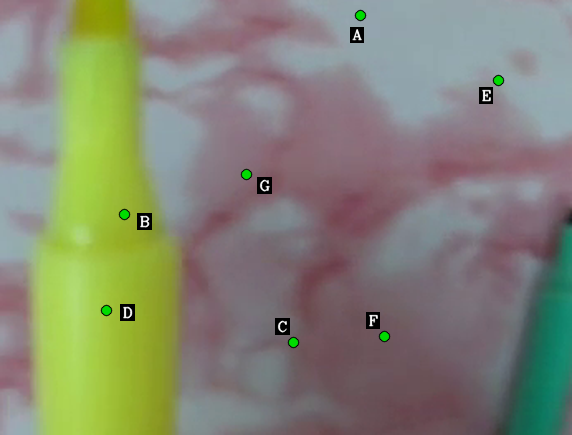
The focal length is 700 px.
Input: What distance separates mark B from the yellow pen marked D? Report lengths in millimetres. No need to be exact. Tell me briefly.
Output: ~10 mm
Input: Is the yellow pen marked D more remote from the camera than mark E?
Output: No
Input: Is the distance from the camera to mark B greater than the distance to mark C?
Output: No
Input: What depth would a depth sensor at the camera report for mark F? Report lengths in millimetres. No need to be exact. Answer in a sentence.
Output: Its depth is about 181 mm.
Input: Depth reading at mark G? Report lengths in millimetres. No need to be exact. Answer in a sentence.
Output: Mark G sits about 195 mm away.
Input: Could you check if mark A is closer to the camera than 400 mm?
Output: Yes
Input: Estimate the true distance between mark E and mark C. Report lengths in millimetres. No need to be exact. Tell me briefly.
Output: approx 101 mm
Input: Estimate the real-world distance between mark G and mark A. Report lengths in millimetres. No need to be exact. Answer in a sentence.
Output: I'd say 64 mm.
